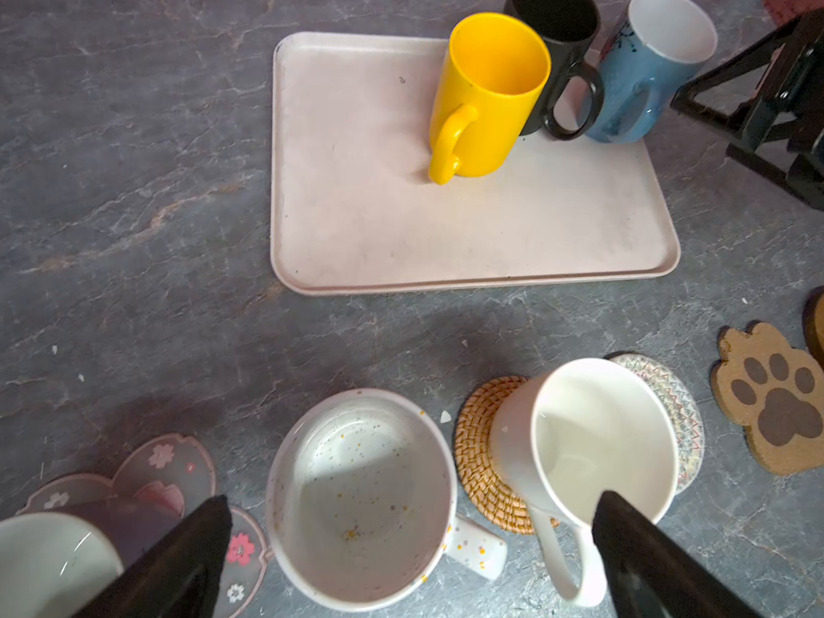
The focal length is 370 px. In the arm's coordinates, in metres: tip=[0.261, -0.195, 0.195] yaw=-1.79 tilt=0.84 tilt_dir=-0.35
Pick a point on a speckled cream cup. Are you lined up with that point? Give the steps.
Speckled cream cup: at (363, 495)
Spot straight below the gripper: (373, 478)
Offset right in the picture ≈ -0.006 m
Offset up in the picture ≈ -0.011 m
Picture right, in the arm's axes = (cos(yaw), sin(yaw)) = (cos(-1.79), sin(-1.79)) = (-0.217, -0.976)
Picture up, in the arm's axes = (-sin(yaw), cos(yaw)) = (0.976, -0.217)
Move = offset right * picture right + offset up * picture up = -0.006 * (-0.217, -0.976) + (-0.011) * (0.976, -0.217) = (-0.009, 0.008) m
New position = tip + move = (0.261, -0.195) + (-0.009, 0.008) = (0.252, -0.187) m
Distance to move = sqrt((-0.009)^2 + 0.008^2) = 0.012 m
Lined up (within 0.02 m)? 0.012 < 0.02, so yes
